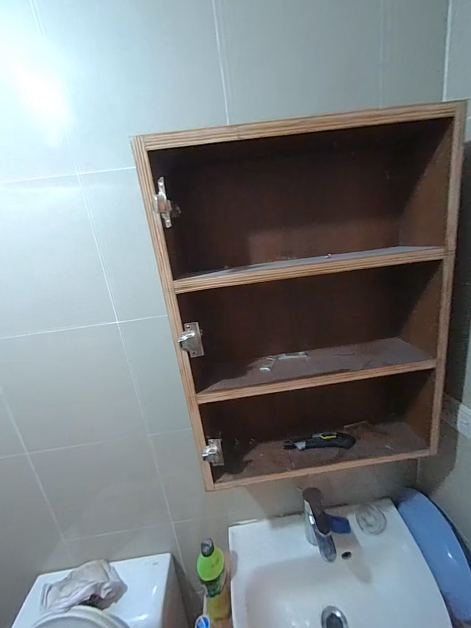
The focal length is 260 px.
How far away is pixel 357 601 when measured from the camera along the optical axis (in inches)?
24.34

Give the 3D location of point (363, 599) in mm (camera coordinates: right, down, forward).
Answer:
(319, 709, 616)

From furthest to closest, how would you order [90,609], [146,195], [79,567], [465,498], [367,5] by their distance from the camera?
1. [79,567]
2. [90,609]
3. [465,498]
4. [367,5]
5. [146,195]

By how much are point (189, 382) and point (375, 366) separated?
361 mm

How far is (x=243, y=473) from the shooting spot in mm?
550

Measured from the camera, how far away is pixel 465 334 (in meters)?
0.519

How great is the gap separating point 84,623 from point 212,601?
11.71 inches

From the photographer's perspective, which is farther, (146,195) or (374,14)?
(374,14)

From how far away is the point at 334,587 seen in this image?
65.1cm

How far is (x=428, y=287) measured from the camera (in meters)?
0.480

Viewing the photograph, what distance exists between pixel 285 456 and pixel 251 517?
0.359 metres

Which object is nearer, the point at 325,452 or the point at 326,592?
the point at 325,452

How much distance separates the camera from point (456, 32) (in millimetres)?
467

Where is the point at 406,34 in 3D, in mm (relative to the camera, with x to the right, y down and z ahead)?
(322, -522, 482)

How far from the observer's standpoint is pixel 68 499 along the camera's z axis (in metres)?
0.775

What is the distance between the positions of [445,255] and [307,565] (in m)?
0.843

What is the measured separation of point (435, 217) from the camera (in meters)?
0.441

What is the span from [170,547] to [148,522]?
0.100 metres

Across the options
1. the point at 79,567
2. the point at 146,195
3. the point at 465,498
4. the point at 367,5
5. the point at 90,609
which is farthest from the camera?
the point at 79,567

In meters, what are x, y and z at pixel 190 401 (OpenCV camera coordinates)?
(-0.082, 0.164, 0.486)

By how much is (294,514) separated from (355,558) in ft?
0.586

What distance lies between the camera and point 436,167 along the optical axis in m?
0.426
